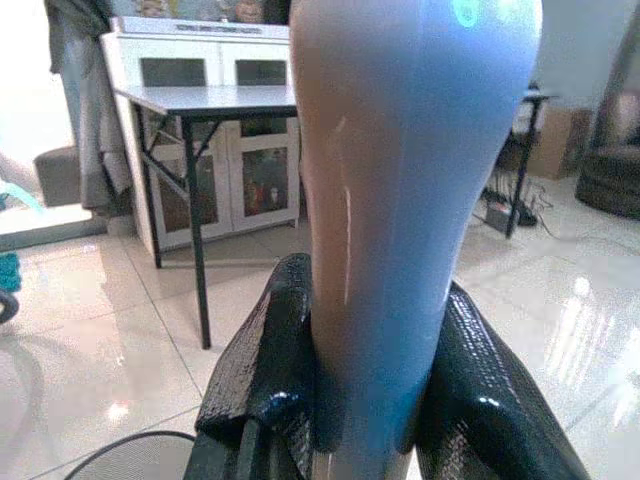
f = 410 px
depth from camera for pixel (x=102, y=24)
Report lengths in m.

Approximately 1.428 meters

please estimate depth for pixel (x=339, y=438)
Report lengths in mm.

Approximately 68 millimeters

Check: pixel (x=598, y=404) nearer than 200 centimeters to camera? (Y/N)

Y

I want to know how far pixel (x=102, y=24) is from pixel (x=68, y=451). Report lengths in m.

Approximately 1.353 meters

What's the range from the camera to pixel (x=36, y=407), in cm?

Approximately 95.9 centimeters

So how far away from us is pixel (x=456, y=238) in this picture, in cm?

Approximately 5.7 centimeters

